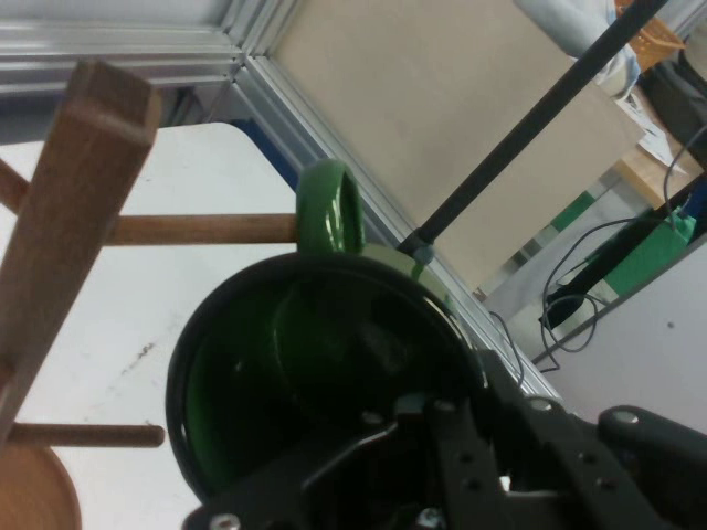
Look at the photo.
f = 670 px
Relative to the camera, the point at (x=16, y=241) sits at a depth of 18.4 cm.
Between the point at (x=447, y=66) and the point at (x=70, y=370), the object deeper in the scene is the point at (x=447, y=66).
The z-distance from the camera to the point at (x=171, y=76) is 90.5 cm.
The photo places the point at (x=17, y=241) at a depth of 18.4 cm.
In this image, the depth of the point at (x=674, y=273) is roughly 94.5 cm.
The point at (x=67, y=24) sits 77.4 cm from the camera.
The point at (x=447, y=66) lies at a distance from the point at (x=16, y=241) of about 75.2 cm.
